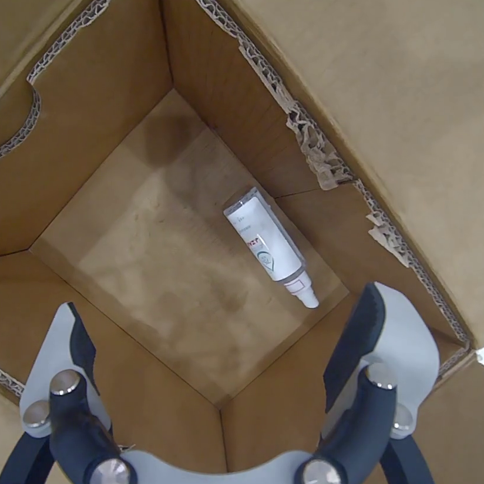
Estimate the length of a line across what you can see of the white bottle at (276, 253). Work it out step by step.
Physical span ~ 3.8 cm
Endpoints: (261, 264), (292, 242)
Span in the image = sqrt((292 - 261)**2 + (264 - 242)**2) = 38 px
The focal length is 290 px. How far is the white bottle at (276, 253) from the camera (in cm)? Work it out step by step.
Distance from the camera = focal length * physical span / span in the image = 290 * 3.8 / 38 = 29.0 cm
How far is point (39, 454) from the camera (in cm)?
7.6
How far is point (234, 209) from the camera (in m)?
0.270
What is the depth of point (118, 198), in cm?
28.6
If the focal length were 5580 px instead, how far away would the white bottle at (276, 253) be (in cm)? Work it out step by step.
Distance from the camera = focal length * physical span / span in the image = 5580 * 3.8 / 38 = 558.0 cm
